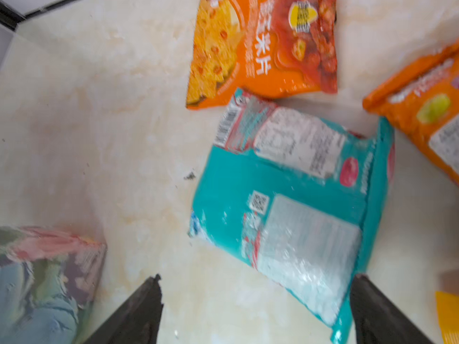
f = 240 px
Prompt: What is the up/down distance the TCP must travel in the tool frame to align with the orange packet at pixel [264, 28], in cm? Roughly is fine. Return JSON. Count up as positive.
Response: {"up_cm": 9}

Prompt: Would the gripper have to move left or right to meet the orange packet at pixel [264, 28]? Return JSON.
Response: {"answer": "right"}

Prompt: Does the teal packet at pixel [290, 196] appear on the right-hand side relative to the gripper? Return JSON.
Response: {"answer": true}

Prompt: How far ahead of your fingertips is the teal packet at pixel [290, 196], counting only the way the gripper faces, in cm? Roughly is fine. Return JSON.
Response: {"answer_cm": 7}

Prompt: How far does the hand have to reach forward to get level with the orange packet at pixel [264, 28], in cm? Roughly is fine. Return JSON.
Response: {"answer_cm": 18}

